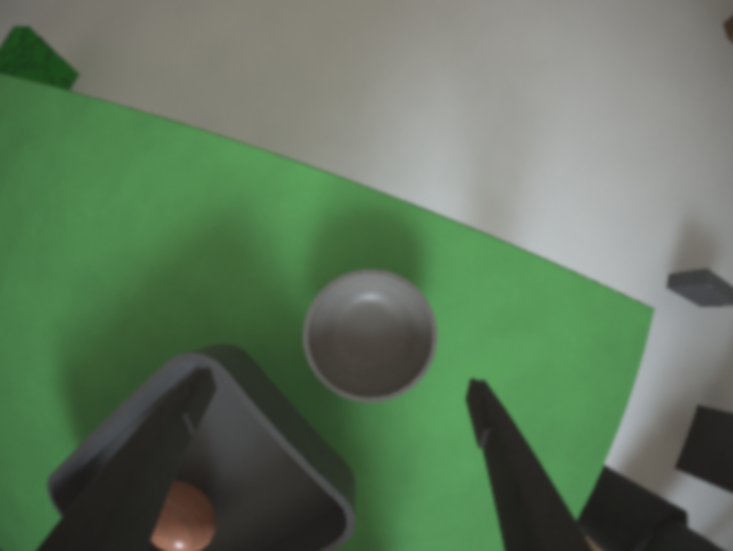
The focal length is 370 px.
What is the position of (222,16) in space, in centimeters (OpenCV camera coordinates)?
(-56.5, -98.0, 107.8)

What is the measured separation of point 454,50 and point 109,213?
1237 millimetres

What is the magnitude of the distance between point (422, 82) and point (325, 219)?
1037 millimetres

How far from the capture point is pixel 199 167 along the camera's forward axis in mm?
250

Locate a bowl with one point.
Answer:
(369,335)

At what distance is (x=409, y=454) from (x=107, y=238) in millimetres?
285

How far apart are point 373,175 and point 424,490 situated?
3.037 ft

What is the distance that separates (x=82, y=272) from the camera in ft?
0.790

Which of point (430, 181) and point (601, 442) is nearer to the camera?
point (601, 442)

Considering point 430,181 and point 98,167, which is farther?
point 430,181

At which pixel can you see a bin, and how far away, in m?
[238,482], 0.230 m

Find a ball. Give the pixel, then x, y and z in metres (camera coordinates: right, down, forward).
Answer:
[185,520], at (-0.118, 0.162, 0.182)

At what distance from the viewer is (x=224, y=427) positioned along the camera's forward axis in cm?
23.4

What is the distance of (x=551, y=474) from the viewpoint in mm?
239

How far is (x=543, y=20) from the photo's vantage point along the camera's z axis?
111.8 cm

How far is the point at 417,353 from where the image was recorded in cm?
23.0

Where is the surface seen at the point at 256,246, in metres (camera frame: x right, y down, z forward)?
(-0.077, -0.019, 0.247)

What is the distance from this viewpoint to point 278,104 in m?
1.053

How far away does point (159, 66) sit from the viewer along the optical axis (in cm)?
105.6
